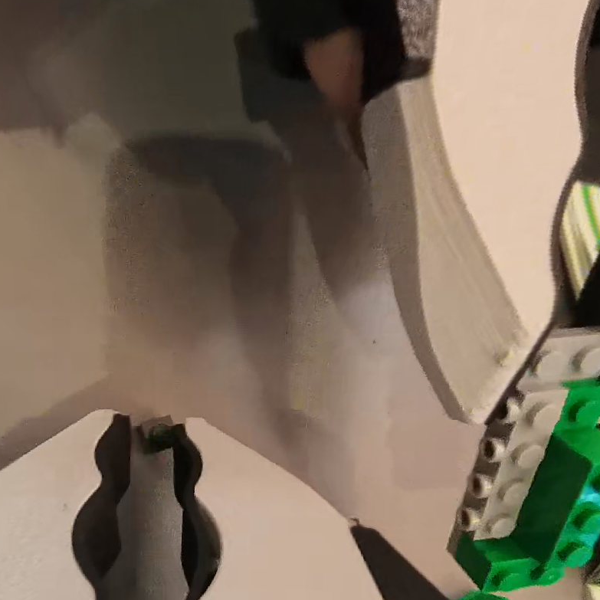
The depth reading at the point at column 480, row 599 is 0.17 meters.
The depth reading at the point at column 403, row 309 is 0.11 meters.
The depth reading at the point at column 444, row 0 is 0.10 meters.
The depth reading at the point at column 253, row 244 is 0.18 meters.
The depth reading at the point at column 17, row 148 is 0.16 meters.
